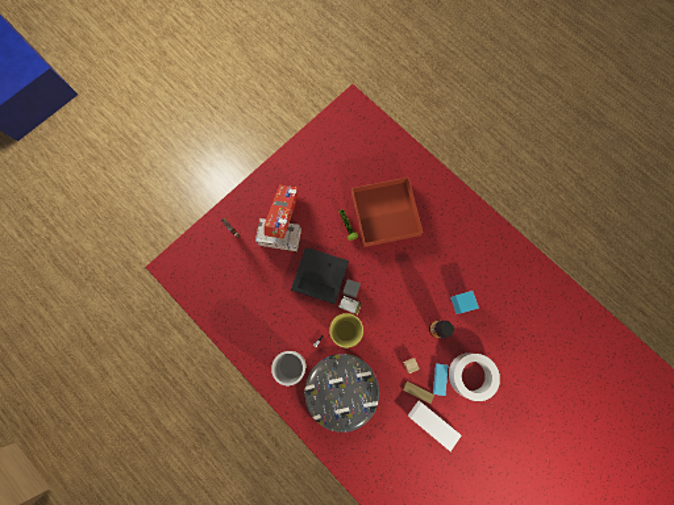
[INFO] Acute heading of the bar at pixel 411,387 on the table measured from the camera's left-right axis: 26°
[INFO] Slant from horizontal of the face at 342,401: 0°
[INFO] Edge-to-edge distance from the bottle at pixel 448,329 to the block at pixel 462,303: 0.04 metres
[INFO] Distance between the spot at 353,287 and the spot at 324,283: 0.08 metres
